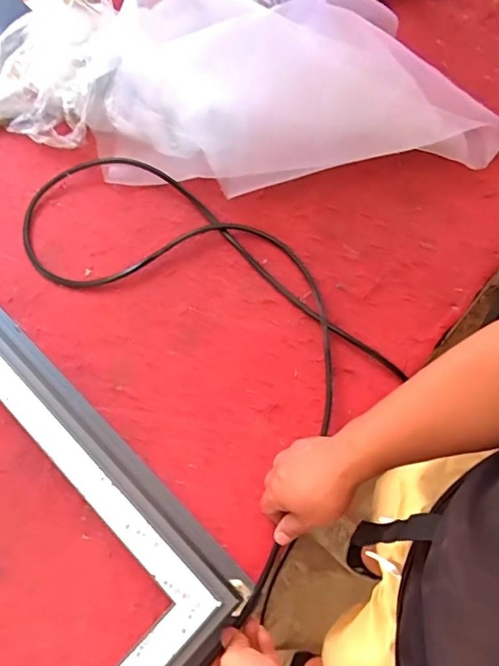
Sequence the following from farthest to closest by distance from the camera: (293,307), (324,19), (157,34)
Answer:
(157,34), (324,19), (293,307)

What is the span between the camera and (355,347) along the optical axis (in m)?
0.701

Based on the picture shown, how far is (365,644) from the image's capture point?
0.629 m

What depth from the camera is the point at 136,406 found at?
66.4cm

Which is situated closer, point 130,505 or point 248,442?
point 130,505

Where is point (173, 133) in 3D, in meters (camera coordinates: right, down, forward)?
(-0.128, -0.335, 0.838)

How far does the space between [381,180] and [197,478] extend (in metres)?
0.554

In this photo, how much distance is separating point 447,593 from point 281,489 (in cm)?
21.7

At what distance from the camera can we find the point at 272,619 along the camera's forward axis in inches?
50.69

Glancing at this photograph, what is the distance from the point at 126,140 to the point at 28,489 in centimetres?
56.0

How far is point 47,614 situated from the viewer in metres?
0.565

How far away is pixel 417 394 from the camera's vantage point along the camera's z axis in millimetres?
448

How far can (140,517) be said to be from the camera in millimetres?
548

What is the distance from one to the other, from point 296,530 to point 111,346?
348mm

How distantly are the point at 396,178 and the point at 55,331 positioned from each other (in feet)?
1.938

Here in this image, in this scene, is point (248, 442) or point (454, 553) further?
point (248, 442)

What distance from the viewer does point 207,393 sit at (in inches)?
26.53

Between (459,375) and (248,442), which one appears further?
(248,442)

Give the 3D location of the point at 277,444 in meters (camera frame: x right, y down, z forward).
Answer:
(0.036, 0.145, 0.648)

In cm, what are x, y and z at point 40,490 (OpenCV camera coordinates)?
(-25.9, 19.5, 61.6)

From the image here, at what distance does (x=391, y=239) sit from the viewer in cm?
78.6

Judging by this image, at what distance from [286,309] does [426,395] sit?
31.8 centimetres

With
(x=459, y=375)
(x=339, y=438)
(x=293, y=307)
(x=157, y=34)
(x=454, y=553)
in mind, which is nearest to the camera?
(x=454, y=553)
